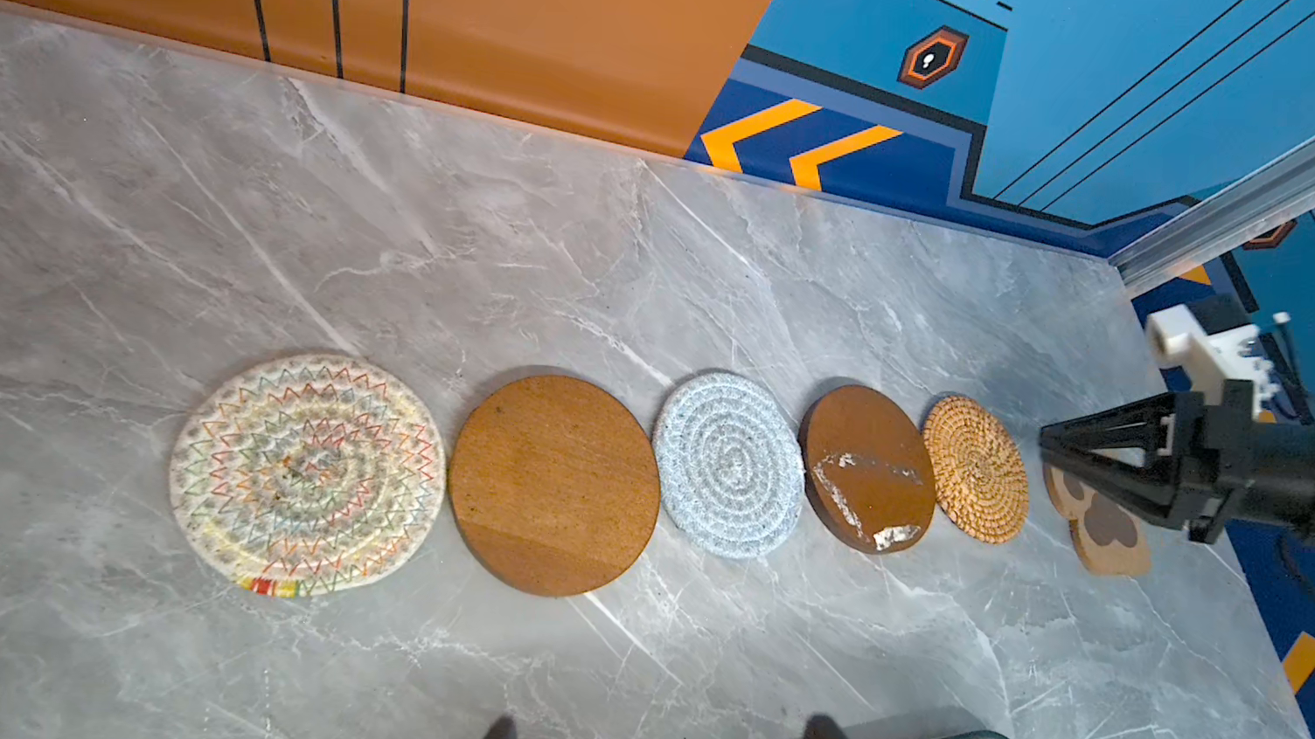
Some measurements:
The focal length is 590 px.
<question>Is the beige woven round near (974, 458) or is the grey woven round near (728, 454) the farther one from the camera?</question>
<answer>beige woven round</answer>
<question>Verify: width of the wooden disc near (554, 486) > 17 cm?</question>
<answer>No</answer>
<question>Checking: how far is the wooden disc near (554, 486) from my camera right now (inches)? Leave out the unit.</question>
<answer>11.8</answer>
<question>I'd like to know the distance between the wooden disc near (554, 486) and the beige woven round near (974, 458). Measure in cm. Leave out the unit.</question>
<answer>32.8</answer>
